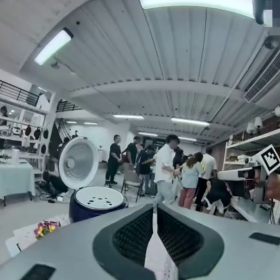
Find the distance between the cooker at <96, 203> and the camera. I need it in cm. Round it. Answer in a sentence. The depth of the cooker at <96, 203> is 43 cm.
Find the distance between pixel <236, 84> and the camera. I need it in cm. Round it. Answer in a sentence. The depth of pixel <236, 84> is 127 cm.
Find the distance between pixel <201, 145> and the camera. I need it in cm. Round it. Answer in a sentence. The depth of pixel <201, 145> is 430 cm.
Find the distance between pixel <165, 112> and the camera. I need it in cm. Round it. Answer in a sentence. The depth of pixel <165, 112> is 380 cm.
Find the distance between pixel <149, 111> and the camera. I need it in cm. Round it. Answer in a sentence. The depth of pixel <149, 111> is 399 cm.
